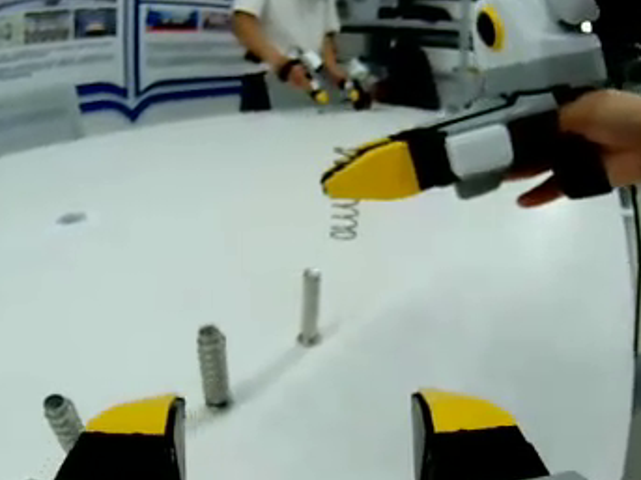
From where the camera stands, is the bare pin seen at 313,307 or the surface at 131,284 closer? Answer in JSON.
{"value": "bare pin seen at 313,307"}

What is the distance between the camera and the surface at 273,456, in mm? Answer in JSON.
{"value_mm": 191}

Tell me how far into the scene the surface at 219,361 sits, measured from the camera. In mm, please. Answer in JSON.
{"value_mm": 203}

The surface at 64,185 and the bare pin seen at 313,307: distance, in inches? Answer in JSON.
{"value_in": 20.9}

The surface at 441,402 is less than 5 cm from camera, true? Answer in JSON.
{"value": false}

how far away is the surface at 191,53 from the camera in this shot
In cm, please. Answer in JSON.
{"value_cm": 226.1}

